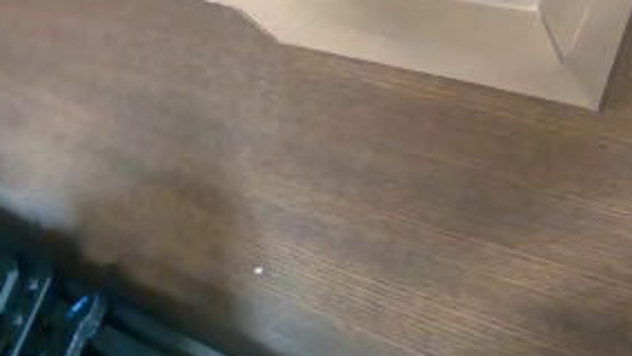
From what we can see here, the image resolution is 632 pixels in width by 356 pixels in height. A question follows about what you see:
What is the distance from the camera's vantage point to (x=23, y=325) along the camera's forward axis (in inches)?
16.42

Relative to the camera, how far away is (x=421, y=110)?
0.357m

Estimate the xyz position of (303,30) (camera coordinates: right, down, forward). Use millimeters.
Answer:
(-5, -75, 364)

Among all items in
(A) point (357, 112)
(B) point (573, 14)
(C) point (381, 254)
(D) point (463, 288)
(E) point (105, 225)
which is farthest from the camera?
(E) point (105, 225)

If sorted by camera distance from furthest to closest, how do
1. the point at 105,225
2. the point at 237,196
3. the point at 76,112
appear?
the point at 76,112
the point at 105,225
the point at 237,196

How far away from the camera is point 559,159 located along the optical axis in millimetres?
311

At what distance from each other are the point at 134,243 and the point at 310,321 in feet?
0.433

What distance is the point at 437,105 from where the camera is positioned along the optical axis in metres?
0.353

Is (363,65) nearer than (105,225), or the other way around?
(363,65)

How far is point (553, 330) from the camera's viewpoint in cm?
29.3

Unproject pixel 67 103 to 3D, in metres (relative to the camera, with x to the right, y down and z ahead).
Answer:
(-0.165, -0.051, 0.506)

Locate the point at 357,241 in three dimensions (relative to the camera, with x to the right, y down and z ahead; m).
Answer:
(0.021, 0.031, 0.355)

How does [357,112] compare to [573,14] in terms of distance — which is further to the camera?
[357,112]

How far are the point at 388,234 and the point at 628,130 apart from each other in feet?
0.396

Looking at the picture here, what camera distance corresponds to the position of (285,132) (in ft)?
1.307

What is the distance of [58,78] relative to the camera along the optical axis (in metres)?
0.521

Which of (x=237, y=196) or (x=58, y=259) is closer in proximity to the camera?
(x=237, y=196)

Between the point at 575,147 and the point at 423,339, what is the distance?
0.108 meters

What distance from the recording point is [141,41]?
48.6cm

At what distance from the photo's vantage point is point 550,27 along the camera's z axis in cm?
23.8

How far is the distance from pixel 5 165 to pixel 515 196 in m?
0.363

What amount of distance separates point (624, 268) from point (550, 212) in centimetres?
3.9

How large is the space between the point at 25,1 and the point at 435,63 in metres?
0.373
